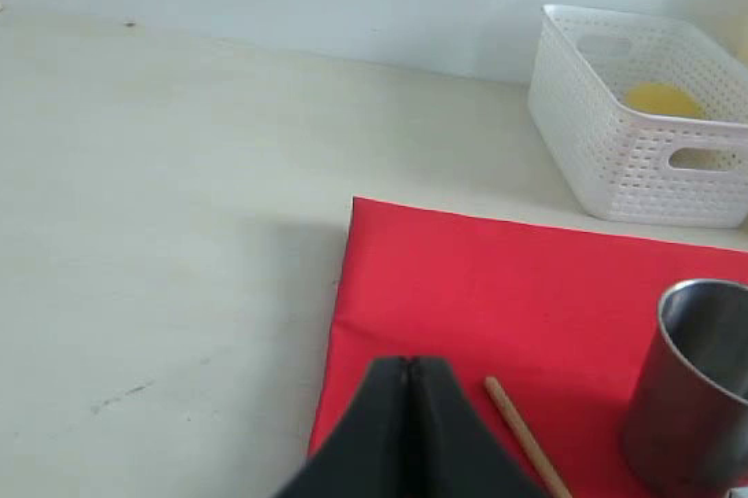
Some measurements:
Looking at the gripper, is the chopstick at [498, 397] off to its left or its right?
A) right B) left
A

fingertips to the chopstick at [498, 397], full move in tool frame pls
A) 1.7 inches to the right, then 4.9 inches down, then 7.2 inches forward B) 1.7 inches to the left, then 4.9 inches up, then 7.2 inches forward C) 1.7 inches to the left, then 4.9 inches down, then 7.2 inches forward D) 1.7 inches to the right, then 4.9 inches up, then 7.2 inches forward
A

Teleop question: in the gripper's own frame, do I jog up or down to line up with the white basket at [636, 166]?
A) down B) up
A

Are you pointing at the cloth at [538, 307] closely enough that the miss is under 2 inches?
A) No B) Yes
A

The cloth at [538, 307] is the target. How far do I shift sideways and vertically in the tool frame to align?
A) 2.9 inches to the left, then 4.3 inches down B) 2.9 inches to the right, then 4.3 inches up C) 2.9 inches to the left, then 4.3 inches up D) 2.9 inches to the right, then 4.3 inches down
D

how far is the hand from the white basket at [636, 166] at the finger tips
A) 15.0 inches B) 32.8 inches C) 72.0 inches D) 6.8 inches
A

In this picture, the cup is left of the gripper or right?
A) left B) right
B

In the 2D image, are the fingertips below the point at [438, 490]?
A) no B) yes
A

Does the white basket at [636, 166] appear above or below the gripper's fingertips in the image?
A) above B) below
A

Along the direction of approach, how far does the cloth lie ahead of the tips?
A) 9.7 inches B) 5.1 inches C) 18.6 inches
A

